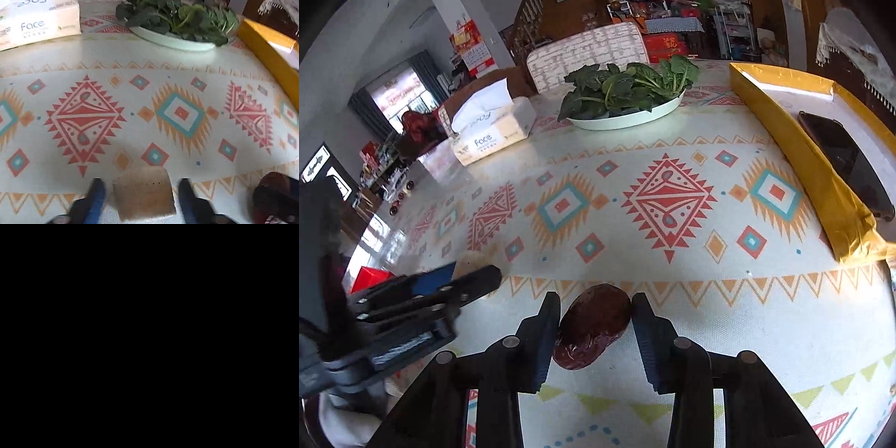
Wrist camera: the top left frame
depth reading for the date at (267, 185):
5 in
